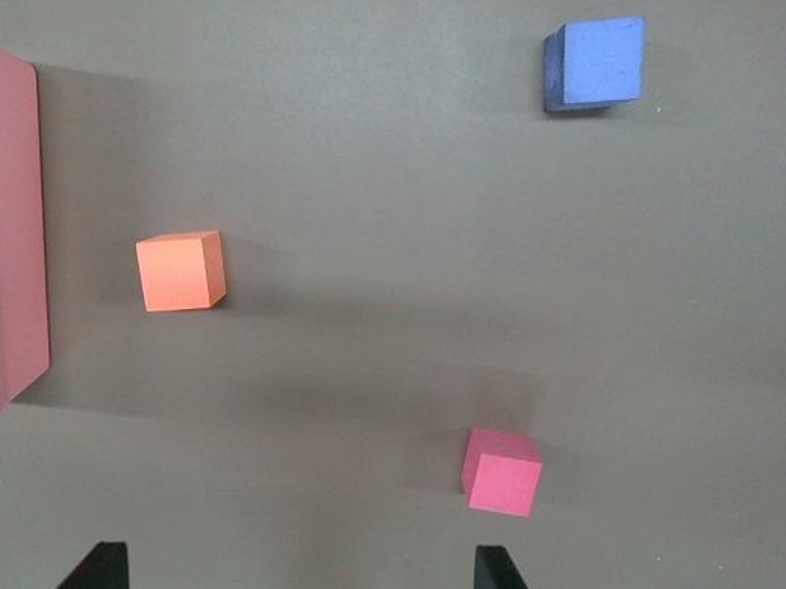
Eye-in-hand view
fingertip plane to the block near column 594, row 58: 30.7 centimeters
in-plane offset from the gripper's centerline to the block near column 594, row 58: right 20.5 centimeters, up 25.0 centimeters
